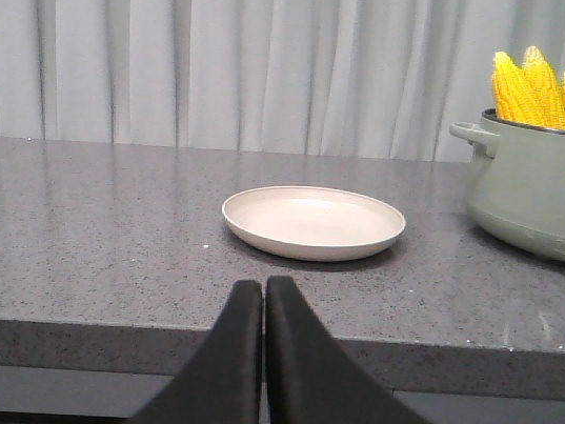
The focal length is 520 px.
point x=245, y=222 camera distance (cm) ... 57.4
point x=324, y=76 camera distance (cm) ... 96.5
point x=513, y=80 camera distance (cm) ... 61.2
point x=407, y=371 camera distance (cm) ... 39.4
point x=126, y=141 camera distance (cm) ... 99.2
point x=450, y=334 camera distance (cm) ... 40.3
